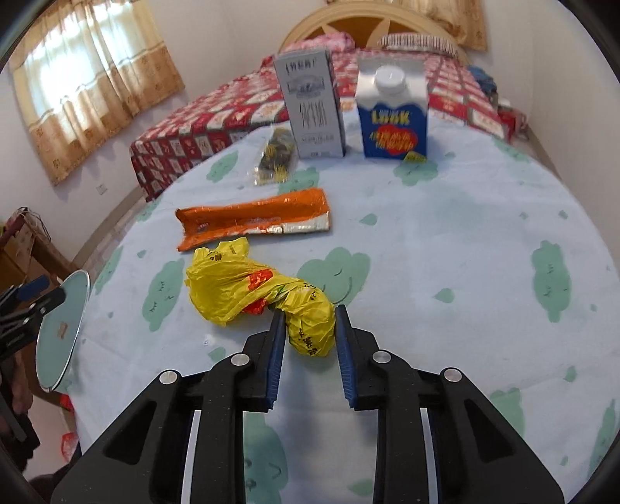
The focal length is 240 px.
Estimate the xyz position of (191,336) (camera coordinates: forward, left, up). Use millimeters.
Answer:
(156, 85, -61)

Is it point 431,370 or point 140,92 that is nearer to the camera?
point 431,370

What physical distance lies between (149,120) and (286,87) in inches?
91.89

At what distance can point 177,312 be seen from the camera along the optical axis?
6.78 inches

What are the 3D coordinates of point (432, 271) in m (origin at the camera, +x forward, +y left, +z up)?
(0.146, -0.085, -0.012)

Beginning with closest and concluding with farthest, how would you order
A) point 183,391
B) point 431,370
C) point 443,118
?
point 183,391
point 431,370
point 443,118

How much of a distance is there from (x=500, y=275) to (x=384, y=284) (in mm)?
89

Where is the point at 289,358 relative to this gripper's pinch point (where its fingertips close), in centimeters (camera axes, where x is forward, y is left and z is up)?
(0.5, 1.2, -2.6)

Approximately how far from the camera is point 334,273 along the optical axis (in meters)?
0.166

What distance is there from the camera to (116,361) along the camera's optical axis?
0.146 metres

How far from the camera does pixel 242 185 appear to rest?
0.263 metres

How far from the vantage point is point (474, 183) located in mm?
184

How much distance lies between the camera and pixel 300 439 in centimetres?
10.1

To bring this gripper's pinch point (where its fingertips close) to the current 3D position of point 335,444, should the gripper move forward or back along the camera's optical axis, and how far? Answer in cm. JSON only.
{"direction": "back", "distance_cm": 3.3}

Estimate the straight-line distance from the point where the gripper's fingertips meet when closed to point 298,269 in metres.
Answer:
0.053

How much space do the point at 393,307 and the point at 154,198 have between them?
160.0 cm

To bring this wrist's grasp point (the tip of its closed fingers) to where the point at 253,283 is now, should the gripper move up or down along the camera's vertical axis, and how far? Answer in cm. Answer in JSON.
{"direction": "up", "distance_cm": 2.1}

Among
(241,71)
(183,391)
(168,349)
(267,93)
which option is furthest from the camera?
(241,71)

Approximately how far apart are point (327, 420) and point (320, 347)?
44mm

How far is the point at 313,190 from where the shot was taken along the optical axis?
20.7 centimetres

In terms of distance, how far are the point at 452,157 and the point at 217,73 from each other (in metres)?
2.885

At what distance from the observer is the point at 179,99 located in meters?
1.806

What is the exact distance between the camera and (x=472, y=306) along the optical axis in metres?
0.123

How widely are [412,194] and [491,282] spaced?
10.3 cm

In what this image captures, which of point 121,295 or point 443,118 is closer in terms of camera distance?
point 121,295

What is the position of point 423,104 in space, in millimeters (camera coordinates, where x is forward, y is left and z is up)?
(174, -111, 142)
